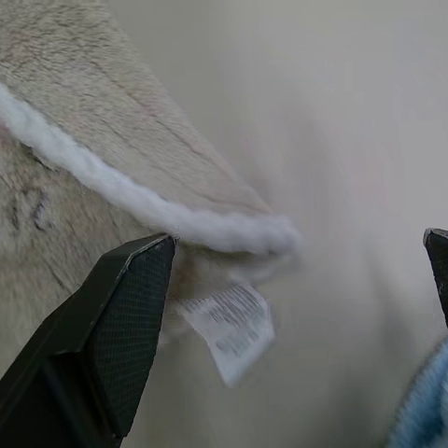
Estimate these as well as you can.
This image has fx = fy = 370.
Question: the care label seen at [232, 327], width
A: 0.01 meters B: 0.03 meters
Answer: B

